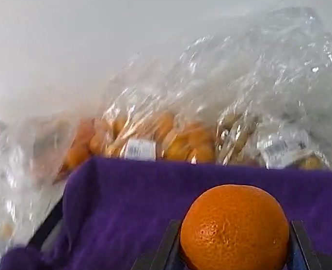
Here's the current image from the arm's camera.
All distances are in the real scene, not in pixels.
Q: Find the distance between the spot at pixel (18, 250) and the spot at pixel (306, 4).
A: 42.8cm
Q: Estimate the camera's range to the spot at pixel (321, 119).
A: 27.9cm
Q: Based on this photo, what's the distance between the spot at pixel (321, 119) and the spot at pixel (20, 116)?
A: 60.3cm
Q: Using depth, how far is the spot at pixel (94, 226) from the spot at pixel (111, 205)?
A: 3.4cm
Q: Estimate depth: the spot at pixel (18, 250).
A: 28.1cm
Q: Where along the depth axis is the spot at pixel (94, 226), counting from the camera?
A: 32.6cm
